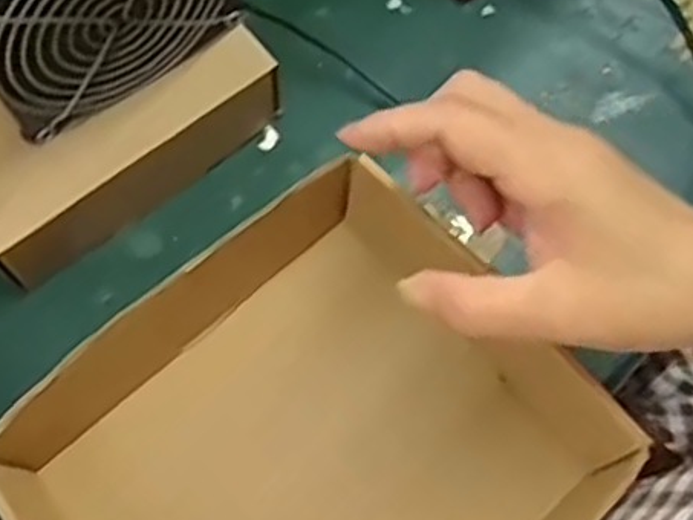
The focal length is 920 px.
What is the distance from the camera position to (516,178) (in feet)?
1.071

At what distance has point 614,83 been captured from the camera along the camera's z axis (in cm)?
50.3

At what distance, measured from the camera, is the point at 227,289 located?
406mm

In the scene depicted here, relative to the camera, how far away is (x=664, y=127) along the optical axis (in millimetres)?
503

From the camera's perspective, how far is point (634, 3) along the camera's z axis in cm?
51.4

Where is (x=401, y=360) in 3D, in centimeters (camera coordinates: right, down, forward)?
(2.6, 4.8, 45.5)

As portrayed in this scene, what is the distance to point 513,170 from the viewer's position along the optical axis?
326 millimetres

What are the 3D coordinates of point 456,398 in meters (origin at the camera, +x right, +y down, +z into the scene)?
(0.052, 0.065, 0.451)

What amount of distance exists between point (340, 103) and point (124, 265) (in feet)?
0.466

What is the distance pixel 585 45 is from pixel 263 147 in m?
0.188

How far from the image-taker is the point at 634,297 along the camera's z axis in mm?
318

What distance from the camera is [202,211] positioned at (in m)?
0.472

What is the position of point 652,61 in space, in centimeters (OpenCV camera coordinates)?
(16.9, -11.1, 51.8)

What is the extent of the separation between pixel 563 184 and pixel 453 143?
0.041 meters

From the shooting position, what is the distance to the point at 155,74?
43.0 centimetres

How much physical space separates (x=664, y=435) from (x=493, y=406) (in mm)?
133
